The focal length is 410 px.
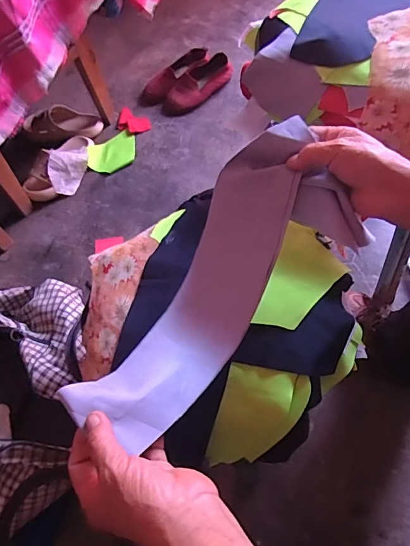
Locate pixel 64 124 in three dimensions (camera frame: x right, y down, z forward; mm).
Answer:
(-373, -395, 1104)

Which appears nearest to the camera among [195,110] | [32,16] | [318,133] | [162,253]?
[318,133]

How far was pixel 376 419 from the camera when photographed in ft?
2.289

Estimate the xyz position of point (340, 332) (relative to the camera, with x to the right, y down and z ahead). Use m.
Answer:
(0.155, 0.069, 0.477)

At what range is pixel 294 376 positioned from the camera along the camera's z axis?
18.40 inches

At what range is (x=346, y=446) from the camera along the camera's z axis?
2.233 ft

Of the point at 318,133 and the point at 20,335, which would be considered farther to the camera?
the point at 20,335

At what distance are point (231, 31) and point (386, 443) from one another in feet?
3.963

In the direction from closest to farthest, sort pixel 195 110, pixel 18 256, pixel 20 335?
pixel 20 335
pixel 18 256
pixel 195 110

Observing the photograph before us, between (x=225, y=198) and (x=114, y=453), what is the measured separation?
269 mm

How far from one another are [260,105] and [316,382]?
34.5 centimetres

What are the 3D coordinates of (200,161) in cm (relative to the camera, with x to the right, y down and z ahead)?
(-1.2, -27.9, 103.6)

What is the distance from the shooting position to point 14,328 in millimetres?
786

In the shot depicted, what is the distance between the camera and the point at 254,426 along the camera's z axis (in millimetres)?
467

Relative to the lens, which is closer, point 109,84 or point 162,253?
point 162,253

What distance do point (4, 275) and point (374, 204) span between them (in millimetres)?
823

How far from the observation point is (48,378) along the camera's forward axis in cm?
69.3

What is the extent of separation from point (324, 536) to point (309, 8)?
73.7 centimetres

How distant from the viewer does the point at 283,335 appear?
46.8 centimetres

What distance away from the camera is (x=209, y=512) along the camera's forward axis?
27.0cm

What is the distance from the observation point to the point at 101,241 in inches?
37.03

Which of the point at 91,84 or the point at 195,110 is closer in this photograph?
the point at 91,84

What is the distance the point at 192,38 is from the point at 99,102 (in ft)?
1.421
